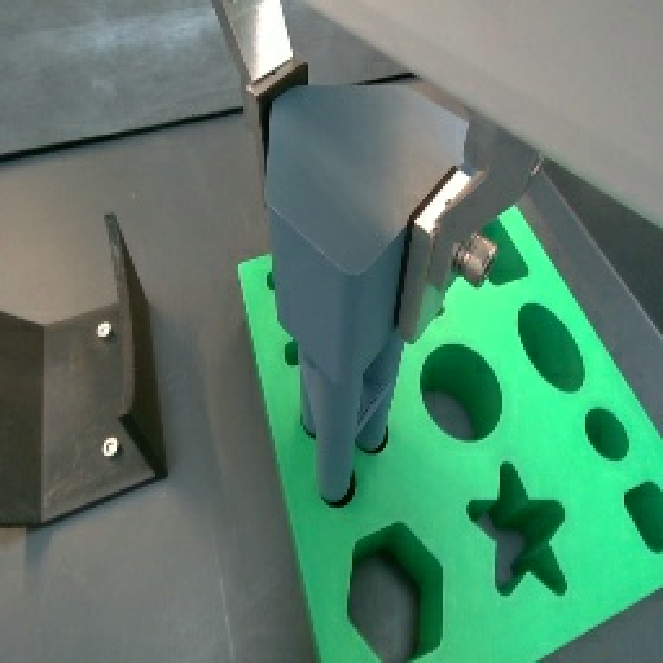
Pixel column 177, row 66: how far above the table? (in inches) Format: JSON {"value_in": 1.5}
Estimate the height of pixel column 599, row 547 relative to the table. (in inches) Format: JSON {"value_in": 1.9}
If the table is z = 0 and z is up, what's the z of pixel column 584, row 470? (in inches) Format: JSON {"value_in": 1.9}
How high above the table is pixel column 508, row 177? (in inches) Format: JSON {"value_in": 8.2}
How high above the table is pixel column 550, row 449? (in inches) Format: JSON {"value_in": 1.9}
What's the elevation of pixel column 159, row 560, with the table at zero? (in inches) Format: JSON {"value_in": 0.0}
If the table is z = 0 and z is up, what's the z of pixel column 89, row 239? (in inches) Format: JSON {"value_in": 0.0}
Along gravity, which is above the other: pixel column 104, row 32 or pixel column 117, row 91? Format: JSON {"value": "pixel column 104, row 32"}
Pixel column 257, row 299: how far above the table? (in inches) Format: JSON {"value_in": 1.9}
